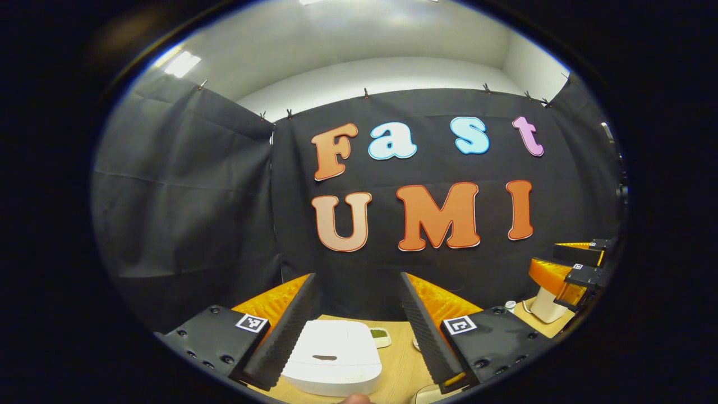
Query: How far is it from the little dish at pixel <380, 335> over to the spot at <372, 258>? I need it in cm.
Result: roughly 40.7 cm
Query: camera to the little dish at pixel <380, 335> distance pls
I need it in cm.
Result: roughly 53.0 cm
Query: Give an estimate of the distance between the spot at <446, 238> and the spot at <335, 83>. I need it in cm.
Result: roughly 149.4 cm
Query: Is the spot at <308, 191> nearer the camera than the spot at <372, 258> is? Return a boolean.
Result: false
Query: Length of the straight line joining the spot at <327, 78> and the spot at <372, 150>? I need it in cm.
Result: roughly 107.9 cm
Query: please estimate depth for the spot at <335, 83>
I need it in cm.
Result: roughly 116.2 cm
Query: What depth would a depth sensor at the camera report for the spot at <446, 238>? I need it in cm.
Result: roughly 66.8 cm
